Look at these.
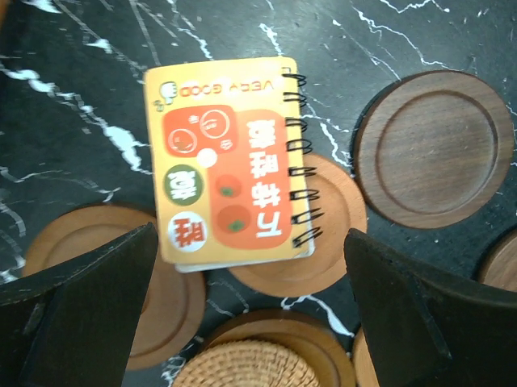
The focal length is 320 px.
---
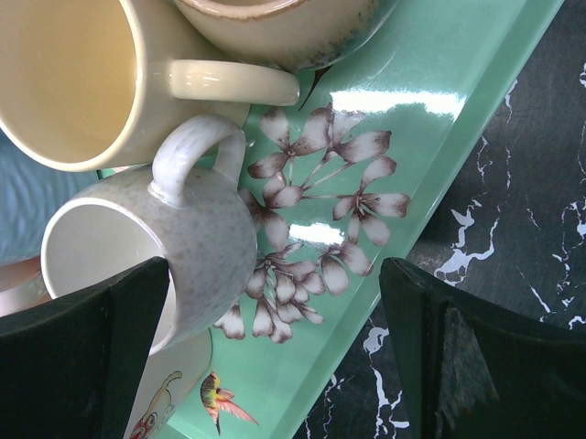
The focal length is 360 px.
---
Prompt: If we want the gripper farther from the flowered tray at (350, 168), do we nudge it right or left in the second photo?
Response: left

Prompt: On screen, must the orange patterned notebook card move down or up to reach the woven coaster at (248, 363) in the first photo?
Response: down

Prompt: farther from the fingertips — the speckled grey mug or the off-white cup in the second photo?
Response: the off-white cup

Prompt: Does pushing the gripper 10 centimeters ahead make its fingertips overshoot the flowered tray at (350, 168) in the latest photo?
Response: yes

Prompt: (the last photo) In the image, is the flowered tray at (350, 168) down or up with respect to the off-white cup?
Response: down

